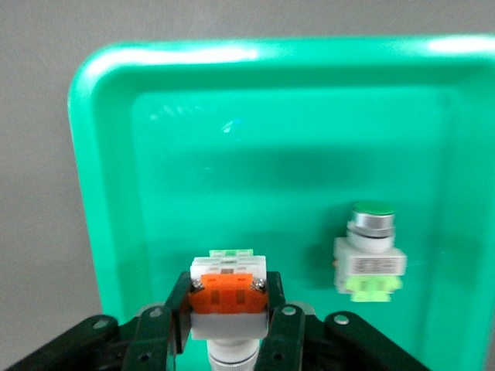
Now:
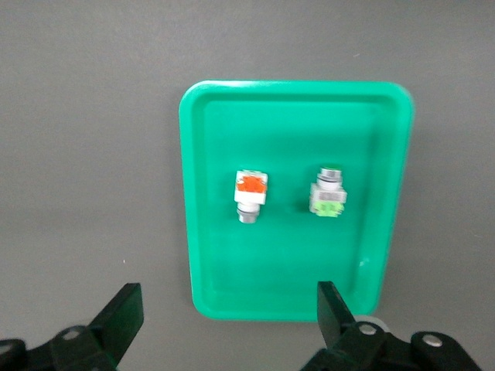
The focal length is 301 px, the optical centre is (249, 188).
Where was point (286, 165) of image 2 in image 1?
[289, 207]
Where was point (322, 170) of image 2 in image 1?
[358, 216]
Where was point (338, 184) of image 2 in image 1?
[389, 240]
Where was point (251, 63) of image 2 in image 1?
[214, 18]
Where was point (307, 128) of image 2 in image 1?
[325, 138]
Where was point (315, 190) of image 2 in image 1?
[347, 253]
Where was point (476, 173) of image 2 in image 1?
out of view
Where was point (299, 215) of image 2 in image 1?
[318, 295]
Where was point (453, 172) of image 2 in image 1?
out of view
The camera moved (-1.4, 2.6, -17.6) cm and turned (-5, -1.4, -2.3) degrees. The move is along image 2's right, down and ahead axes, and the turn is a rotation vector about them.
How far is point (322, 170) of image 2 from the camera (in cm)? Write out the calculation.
Match in image 1: (358, 216)
Lens distortion: small
Without the rotation = (358, 216) rotated by (5, 1.4, 2.3) degrees = (365, 194)
Shift in x = 365 - 322 = 43 px
Pixels from centre = 365 - 249 = 116 px
Depth = (focal length * move right - pixels from centre * move ahead) / shift = (301 * (-1.4) - 116 * (-17.6)) / 43 = (-421.4 - (-2041.6)) / 43 = 1620.2 / 43 = 37.7 cm
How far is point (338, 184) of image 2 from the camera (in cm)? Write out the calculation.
Match in image 1: (389, 240)
Lens distortion: small
Without the rotation = (389, 240) rotated by (5, 1.4, 2.3) degrees = (395, 219)
Shift in x = 395 - 338 = 57 px
Pixels from centre = 395 - 249 = 146 px
Depth = (focal length * move right - pixels from centre * move ahead) / shift = (301 * (-1.4) - 146 * (-17.6)) / 57 = (-421.4 - (-2569.6)) / 57 = 2148.2 / 57 = 37.7 cm
